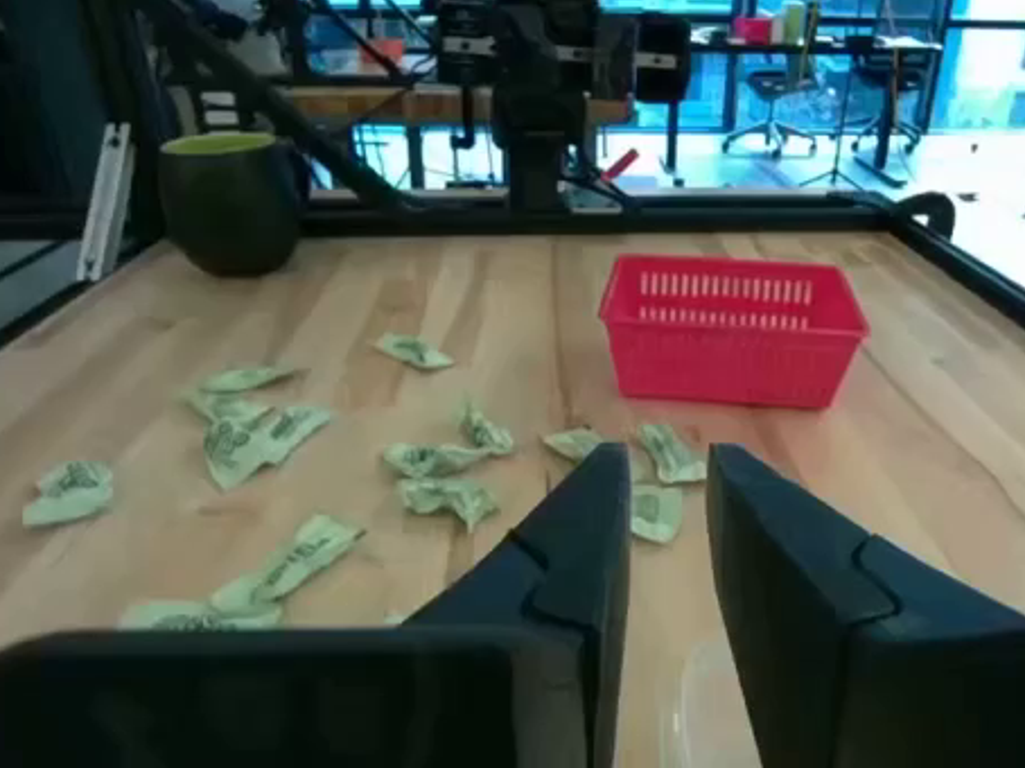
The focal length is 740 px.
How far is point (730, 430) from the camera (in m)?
0.416
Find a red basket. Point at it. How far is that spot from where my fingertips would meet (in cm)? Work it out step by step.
Where the fingertips would meet: at (685, 483), depth ≈ 10.9 cm
Red basket: at (737, 330), depth ≈ 40.5 cm
Ahead = object depth − fingertip depth = 40.5 − 10.9 = 29.6 cm
Right of the fingertips ≈ 5.7 cm
Down from the fingertips ≈ -3.3 cm
Total distance = √(ahead² + right² + down²) = √(29.6² + 5.7² + (-3.3)²) = 30.3 cm
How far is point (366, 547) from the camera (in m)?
0.324
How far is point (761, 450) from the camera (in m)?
0.398
